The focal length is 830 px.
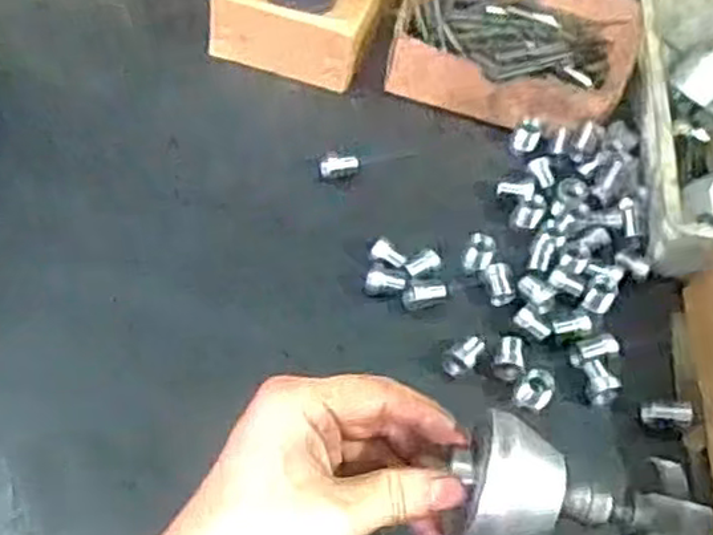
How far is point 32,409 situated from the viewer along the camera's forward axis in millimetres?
474

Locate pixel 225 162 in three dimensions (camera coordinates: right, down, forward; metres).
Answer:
(-0.102, -0.078, 0.633)

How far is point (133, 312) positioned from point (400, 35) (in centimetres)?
29.6

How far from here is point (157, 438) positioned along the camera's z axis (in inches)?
18.90

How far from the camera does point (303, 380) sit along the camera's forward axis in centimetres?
32.3

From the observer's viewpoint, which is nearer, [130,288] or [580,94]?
[130,288]

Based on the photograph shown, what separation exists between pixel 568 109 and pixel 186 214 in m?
0.287

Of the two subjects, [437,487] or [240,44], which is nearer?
[437,487]

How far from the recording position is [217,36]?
0.676 m

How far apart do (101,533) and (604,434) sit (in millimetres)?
321

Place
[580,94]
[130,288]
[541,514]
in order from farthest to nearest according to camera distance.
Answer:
1. [580,94]
2. [130,288]
3. [541,514]

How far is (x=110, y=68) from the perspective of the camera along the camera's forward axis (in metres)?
0.674

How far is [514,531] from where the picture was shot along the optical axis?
0.313 metres

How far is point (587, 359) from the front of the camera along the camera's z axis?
56.1 centimetres

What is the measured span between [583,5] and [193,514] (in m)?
0.573

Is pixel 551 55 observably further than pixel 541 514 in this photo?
Yes

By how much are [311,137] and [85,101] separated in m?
0.179

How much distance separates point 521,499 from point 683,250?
332 millimetres

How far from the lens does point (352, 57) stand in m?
0.667

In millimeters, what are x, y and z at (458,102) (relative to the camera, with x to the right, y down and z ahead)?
(71, -122, 682)

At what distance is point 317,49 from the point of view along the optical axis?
2.170 feet

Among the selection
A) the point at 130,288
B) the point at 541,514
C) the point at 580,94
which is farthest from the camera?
the point at 580,94

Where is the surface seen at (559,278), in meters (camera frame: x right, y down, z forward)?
(0.129, 0.010, 0.594)
